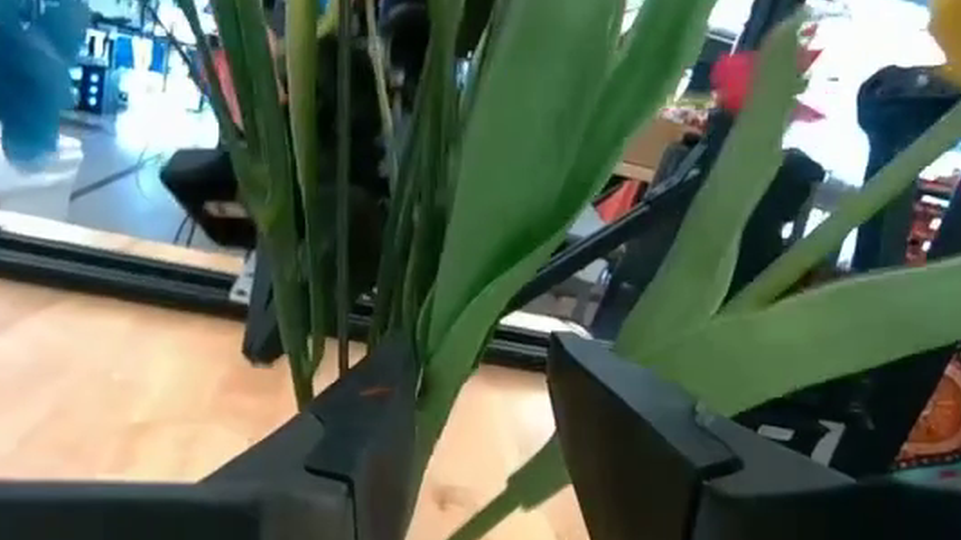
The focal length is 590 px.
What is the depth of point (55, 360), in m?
0.422
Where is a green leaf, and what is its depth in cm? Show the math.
Location: (867, 320)
Edge pixels: (813, 289), (841, 377)
Span in pixels = sqrt((841 - 813)^2 + (377 - 289)^2) = 92 px
Real span ≈ 1.4 cm
Depth = focal length * real span / span in pixels = 590 * 1.4 / 92 = 9.0 cm
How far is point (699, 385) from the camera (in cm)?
10.1
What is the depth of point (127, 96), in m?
4.560
